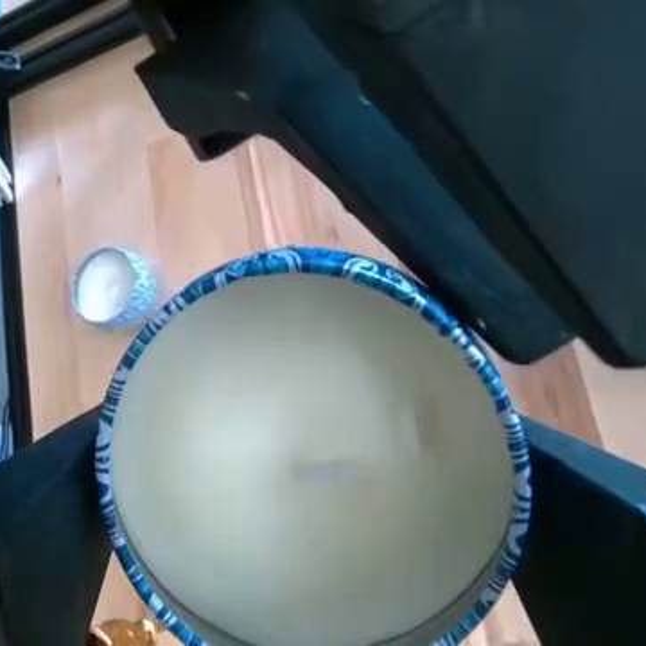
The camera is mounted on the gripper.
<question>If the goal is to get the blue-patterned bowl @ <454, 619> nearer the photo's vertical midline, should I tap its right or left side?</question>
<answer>right</answer>
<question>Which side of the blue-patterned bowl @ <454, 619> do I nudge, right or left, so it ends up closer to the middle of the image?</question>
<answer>right</answer>
